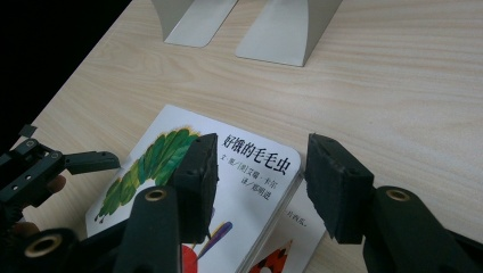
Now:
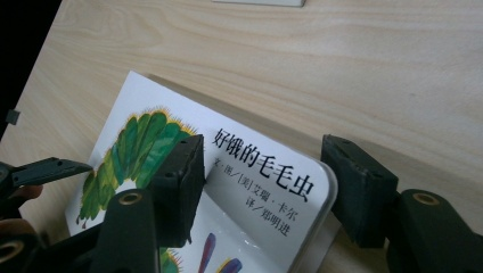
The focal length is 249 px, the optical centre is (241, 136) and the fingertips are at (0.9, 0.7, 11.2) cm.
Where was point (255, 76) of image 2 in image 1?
[268, 107]
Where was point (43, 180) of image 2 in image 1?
[88, 166]
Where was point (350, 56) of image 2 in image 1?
[333, 98]
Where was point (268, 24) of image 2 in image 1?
[278, 75]
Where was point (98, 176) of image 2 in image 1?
[123, 181]
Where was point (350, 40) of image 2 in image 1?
[333, 89]
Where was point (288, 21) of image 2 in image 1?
[293, 74]
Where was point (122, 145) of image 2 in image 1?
[149, 155]
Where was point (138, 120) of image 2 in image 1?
[166, 136]
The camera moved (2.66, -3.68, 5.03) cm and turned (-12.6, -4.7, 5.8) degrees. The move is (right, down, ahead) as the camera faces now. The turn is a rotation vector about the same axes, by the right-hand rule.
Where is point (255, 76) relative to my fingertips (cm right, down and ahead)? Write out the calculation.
Match in image 1: (268, 107)
Lens distortion: small
With the camera's turn undone = (268, 107) rotated by (12.6, 4.7, -5.8) degrees = (285, 44)
Shift in y = 44 - 76 = -32 px
Pixels from centre = 44 - 136 = -92 px
Depth = (focal length * move down - pixels from centre * move ahead) / shift = (249 * (-3.68) - (-92) * 5.03) / (-32) = (-916.32 - (-462.76)) / (-32) = -453.56 / (-32) = 14.2 cm
Right of the camera = (x - centre x) * depth / focal length = (255 - 241) * 14.2 / 249 = 0.8 cm
Down from the camera = (y - centre y) * depth / focal length = (76 - 136) * 14.2 / 249 = -3.4 cm
From the fingertips = (right, down, depth) - fingertips = (0.8, -3.4, 14.2) - (0.9, 0.7, 11.2) = (-0.1, -4.1, 3.0) cm
Between the fingers? no
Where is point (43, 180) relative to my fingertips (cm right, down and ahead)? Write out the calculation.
Match in image 1: (88, 166)
Lens distortion: small
With the camera's turn undone = (88, 166) rotated by (12.6, 4.7, -5.8) degrees = (117, 125)
Shift in x = 117 - 43 = 74 px
Pixels from centre = 117 - 241 = -124 px
Depth = (focal length * move right - pixels from centre * move ahead) / shift = (249 * 2.66 - (-124) * 5.03) / 74 = (662.34 - (-623.72)) / 74 = 1286.06 / 74 = 17.4 cm
Right of the camera ~ -14.0 cm
Down from the camera ~ 3.1 cm
From the fingertips = (right, down, depth) - fingertips = (-14.0, 3.1, 17.4) - (0.9, 0.7, 11.2) = (-14.9, 2.4, 6.2) cm
Between the fingers? no
